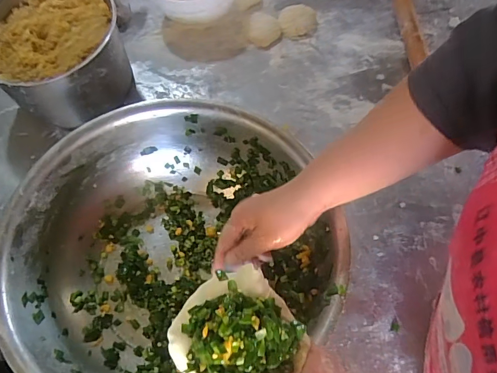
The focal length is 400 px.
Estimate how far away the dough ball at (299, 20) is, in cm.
70.4
